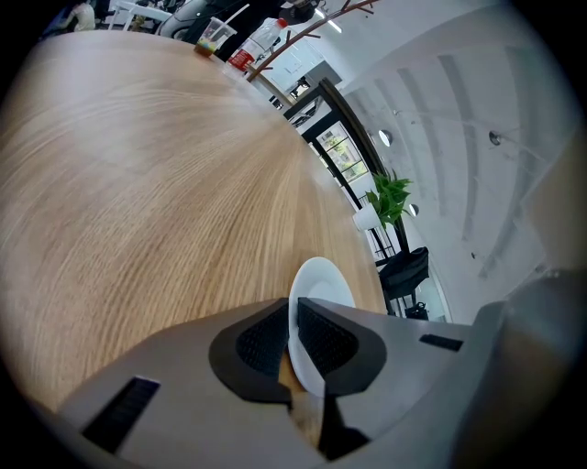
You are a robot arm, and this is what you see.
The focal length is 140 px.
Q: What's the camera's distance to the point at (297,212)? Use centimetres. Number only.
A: 19.4
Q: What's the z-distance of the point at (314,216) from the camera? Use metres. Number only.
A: 0.233
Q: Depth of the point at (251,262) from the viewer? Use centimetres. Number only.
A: 10.2
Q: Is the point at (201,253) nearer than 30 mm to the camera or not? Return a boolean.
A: False
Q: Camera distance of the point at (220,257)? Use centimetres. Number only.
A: 8.4
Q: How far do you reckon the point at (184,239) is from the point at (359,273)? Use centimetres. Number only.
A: 35.5
